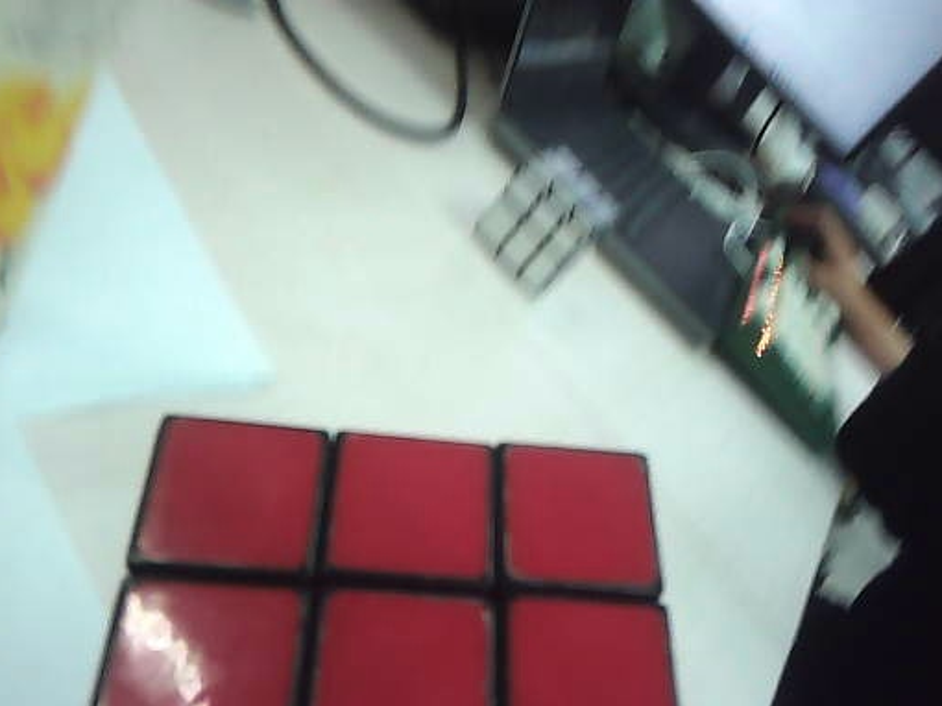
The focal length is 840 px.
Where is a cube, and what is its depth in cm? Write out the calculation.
Location: (403, 673)
Edge pixels: (315, 678), (489, 688)
Size in the image = √((489 − 315)² + (688 − 678)²) = 174 px
Physical size ≈ 1.7 cm
Distance = focal length × physical size ÷ size in the image = 840 × 1.7 ÷ 174 = 8.2 cm
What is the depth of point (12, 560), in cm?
21.4
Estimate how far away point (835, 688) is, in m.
0.67
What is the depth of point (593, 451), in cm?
9.8
